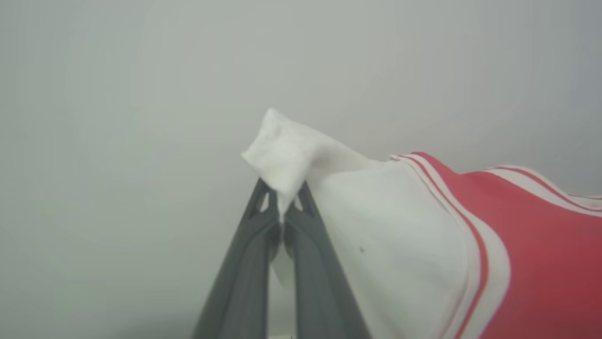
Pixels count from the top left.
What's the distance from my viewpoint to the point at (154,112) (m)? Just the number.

0.326

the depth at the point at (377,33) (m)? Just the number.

0.318

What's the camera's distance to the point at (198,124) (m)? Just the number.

0.339

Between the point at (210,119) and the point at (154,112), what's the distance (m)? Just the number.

0.066

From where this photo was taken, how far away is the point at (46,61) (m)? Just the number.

0.288

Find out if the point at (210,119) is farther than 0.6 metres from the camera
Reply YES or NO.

NO.

